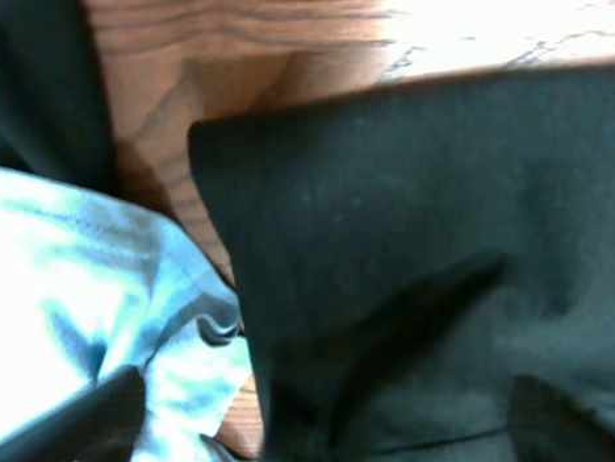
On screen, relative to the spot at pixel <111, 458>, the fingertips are higher.
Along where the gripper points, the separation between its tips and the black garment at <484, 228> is 2.0in.
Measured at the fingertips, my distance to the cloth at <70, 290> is 3.4in.
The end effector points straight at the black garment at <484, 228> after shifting 1.9in to the right and 0.6in up.
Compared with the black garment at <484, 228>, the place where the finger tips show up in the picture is lower.
